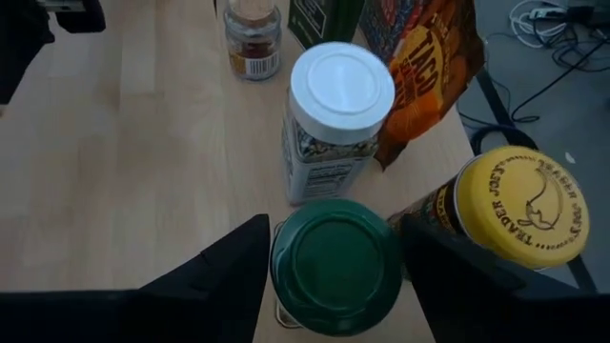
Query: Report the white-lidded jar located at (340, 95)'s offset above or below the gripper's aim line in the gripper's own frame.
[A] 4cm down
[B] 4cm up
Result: [B]
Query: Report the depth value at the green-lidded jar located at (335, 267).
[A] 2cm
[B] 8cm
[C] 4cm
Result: [B]
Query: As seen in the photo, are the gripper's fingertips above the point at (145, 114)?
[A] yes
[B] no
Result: [B]
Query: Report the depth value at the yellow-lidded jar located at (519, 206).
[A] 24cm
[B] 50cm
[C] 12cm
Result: [C]
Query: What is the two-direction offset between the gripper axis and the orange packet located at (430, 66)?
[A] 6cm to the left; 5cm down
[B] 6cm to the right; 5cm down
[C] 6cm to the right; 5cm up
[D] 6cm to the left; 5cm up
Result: [C]
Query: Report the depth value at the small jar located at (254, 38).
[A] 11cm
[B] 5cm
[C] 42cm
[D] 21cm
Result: [D]
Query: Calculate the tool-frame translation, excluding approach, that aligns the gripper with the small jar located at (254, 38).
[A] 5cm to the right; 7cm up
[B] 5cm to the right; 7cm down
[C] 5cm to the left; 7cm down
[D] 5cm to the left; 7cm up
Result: [D]
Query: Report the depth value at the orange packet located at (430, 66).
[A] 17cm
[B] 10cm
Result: [A]
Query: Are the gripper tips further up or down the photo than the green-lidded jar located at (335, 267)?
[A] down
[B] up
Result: [B]
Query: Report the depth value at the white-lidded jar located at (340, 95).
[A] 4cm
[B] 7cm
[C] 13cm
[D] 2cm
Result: [C]
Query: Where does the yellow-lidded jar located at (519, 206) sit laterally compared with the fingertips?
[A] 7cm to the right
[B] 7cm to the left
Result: [A]
